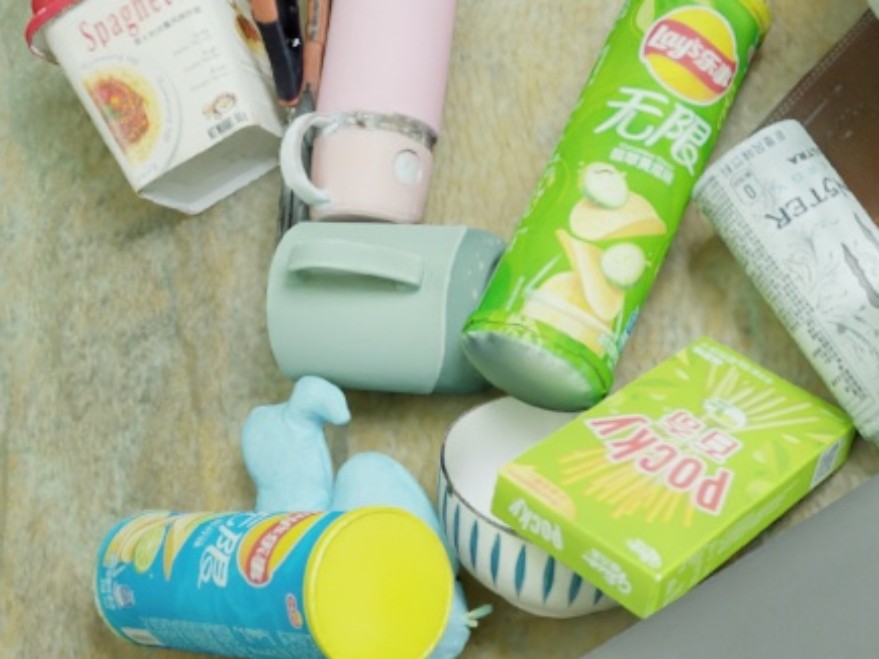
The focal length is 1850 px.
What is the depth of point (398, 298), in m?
0.849
